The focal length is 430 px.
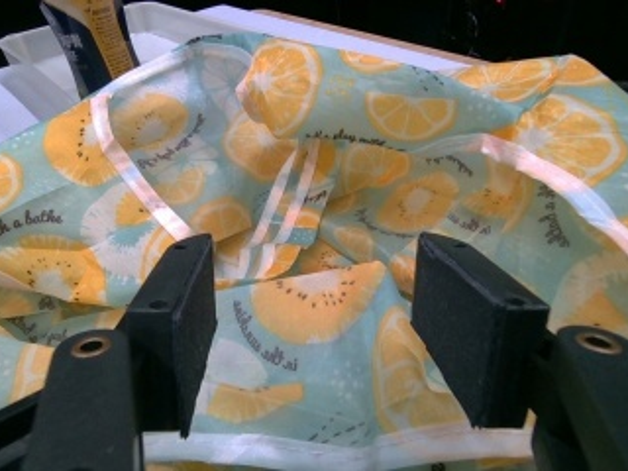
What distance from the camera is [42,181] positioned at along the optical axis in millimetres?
169

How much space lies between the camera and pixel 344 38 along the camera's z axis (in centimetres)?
52.6

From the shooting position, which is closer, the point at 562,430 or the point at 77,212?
the point at 562,430

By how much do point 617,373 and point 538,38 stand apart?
1975 mm

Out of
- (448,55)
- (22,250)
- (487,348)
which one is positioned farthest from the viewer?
(448,55)

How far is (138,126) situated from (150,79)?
0.085ft

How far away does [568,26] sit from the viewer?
4.792ft

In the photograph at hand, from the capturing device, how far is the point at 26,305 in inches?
6.59

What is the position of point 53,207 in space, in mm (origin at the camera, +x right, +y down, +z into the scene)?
(-108, -12, 169)

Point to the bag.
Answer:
(305,197)

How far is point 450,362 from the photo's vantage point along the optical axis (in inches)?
3.57

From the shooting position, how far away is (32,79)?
42.7cm

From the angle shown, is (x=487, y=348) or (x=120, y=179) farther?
(x=120, y=179)

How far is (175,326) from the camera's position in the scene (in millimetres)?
66

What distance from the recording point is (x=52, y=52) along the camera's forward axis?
51.3cm

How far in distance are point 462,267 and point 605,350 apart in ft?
0.087

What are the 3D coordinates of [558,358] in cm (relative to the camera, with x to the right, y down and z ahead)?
(3.8, 1.9, 6.9)

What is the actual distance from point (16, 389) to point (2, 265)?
7.7 cm
